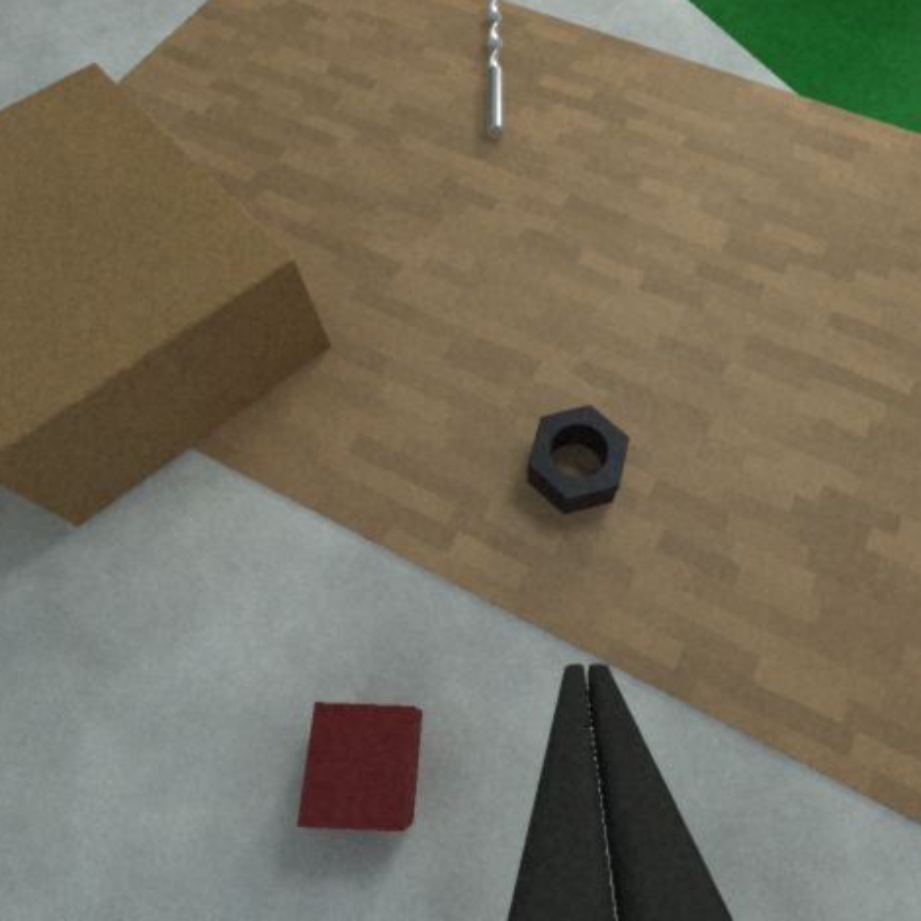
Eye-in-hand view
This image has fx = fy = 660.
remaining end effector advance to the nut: 4 in
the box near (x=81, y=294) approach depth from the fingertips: 4 in
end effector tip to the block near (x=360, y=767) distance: 3 in
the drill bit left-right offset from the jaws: 1 in to the left
